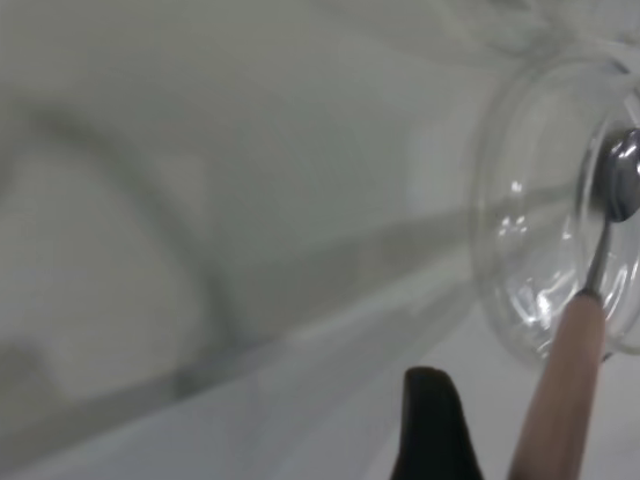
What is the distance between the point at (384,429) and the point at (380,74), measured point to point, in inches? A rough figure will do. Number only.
3
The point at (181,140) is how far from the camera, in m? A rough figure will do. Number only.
0.13
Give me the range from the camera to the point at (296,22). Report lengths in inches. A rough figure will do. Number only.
6
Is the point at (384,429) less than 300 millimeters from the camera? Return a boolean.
true
